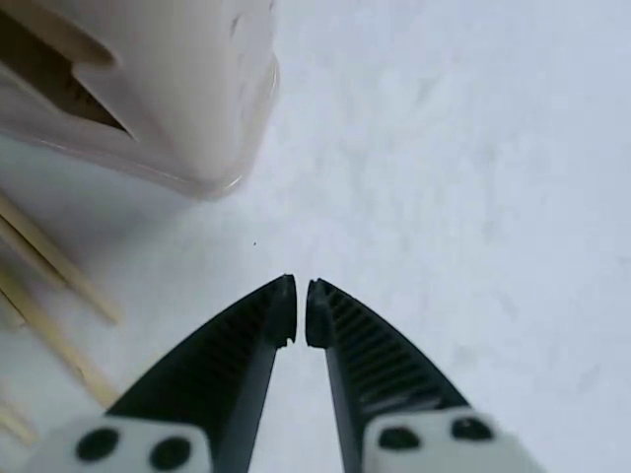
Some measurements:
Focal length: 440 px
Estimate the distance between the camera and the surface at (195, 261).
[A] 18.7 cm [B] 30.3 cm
A
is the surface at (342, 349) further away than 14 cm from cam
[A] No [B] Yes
A
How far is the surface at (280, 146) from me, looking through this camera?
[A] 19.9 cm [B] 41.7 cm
A
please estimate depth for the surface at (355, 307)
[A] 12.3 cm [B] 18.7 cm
A
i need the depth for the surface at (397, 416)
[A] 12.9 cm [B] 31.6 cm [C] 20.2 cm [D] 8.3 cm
D
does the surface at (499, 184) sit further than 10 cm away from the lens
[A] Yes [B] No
A
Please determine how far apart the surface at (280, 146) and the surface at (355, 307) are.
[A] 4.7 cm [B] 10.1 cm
B
